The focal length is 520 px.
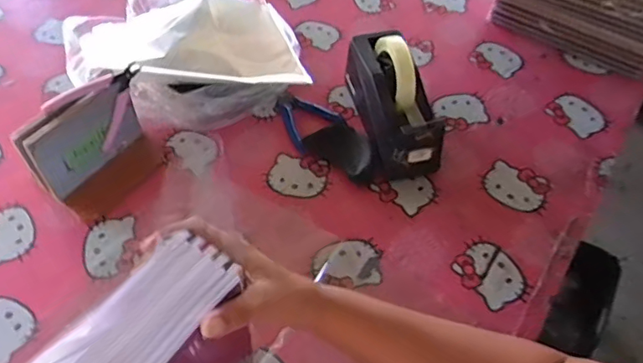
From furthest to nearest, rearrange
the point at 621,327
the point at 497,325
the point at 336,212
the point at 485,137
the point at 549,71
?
the point at 621,327 → the point at 549,71 → the point at 485,137 → the point at 336,212 → the point at 497,325

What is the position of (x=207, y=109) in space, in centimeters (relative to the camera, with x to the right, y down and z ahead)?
(-16.2, -10.2, 72.1)

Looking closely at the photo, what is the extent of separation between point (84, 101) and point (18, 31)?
0.366m

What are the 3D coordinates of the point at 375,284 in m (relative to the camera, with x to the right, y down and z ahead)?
(0.062, 0.122, 0.636)

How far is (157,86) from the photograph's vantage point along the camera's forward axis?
0.736m

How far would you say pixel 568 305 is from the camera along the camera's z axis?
130.5 cm

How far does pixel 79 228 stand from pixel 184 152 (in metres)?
0.173

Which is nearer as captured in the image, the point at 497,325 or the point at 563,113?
the point at 497,325

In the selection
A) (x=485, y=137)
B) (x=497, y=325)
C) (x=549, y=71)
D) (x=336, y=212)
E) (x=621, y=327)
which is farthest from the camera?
(x=621, y=327)

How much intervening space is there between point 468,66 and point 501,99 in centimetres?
7.5

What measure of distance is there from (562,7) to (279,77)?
473mm

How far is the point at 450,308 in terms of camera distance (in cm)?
62.8

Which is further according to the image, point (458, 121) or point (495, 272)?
point (458, 121)

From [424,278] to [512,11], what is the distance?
0.517 m

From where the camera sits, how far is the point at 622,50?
85.1cm

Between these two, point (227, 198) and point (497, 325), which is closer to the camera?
point (497, 325)

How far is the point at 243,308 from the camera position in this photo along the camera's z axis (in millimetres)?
349

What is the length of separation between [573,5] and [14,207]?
0.878 m

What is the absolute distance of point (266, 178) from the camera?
708 mm

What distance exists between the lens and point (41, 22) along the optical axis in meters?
0.870

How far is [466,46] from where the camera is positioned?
2.945 ft

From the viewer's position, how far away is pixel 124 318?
331 millimetres

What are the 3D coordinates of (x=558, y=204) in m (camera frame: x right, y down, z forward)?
(0.306, 0.029, 0.713)
